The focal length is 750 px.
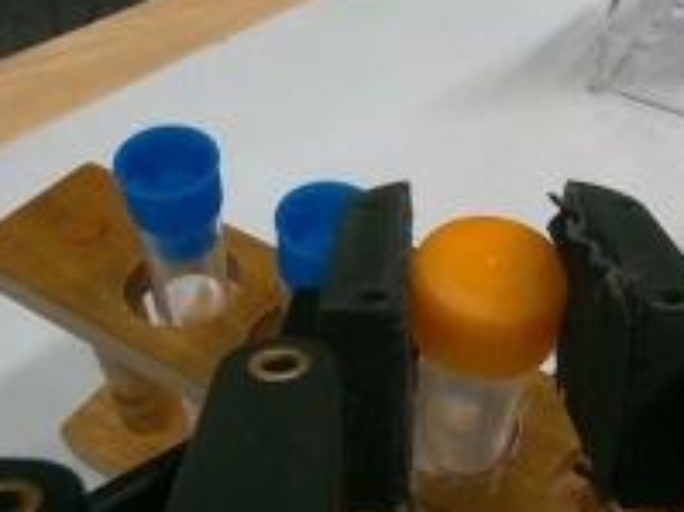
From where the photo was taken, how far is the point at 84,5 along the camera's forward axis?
1686 mm

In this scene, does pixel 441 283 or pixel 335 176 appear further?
pixel 335 176

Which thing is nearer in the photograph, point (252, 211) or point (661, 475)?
point (661, 475)

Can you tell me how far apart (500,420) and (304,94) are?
266 mm

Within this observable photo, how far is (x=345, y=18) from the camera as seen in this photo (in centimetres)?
39.5

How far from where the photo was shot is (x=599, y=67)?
0.332 m

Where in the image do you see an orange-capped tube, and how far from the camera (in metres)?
[486,304], 0.088 metres

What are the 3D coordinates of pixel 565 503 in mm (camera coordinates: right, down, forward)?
(36, 39, 117)

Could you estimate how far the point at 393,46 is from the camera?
375 mm

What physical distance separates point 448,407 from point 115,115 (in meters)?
0.278

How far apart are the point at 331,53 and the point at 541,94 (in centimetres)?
10.6

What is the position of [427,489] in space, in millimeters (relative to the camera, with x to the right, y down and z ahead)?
(13, 35, 112)

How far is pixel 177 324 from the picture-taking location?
5.73 inches

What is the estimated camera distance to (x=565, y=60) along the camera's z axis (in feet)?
1.193

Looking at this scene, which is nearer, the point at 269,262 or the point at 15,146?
the point at 269,262

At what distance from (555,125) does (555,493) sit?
0.237m

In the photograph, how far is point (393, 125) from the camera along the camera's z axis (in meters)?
0.328

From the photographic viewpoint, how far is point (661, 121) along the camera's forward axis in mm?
325
